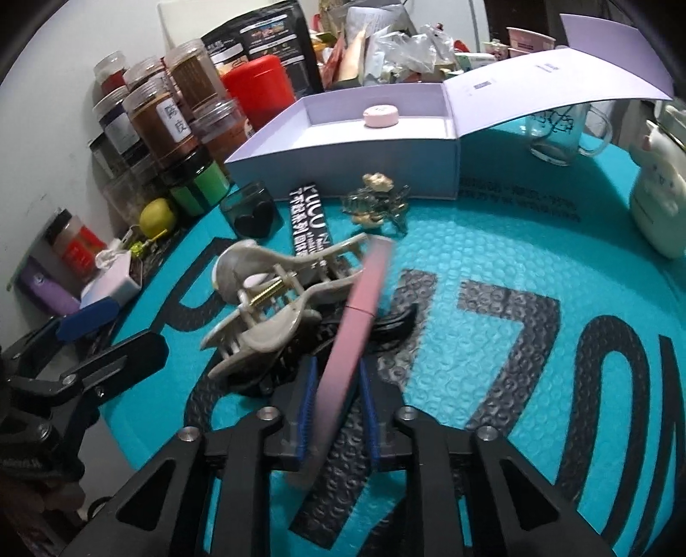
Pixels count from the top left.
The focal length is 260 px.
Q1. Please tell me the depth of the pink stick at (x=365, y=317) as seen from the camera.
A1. Approximately 122 mm.

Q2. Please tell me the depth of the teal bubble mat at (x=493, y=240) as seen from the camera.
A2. Approximately 165 mm.

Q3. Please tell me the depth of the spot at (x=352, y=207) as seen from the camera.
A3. Approximately 182 mm.

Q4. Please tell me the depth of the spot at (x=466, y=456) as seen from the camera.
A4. Approximately 61 mm.

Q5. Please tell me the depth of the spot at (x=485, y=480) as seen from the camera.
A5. Approximately 47 mm.

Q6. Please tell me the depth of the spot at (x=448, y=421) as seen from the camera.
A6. Approximately 111 mm.

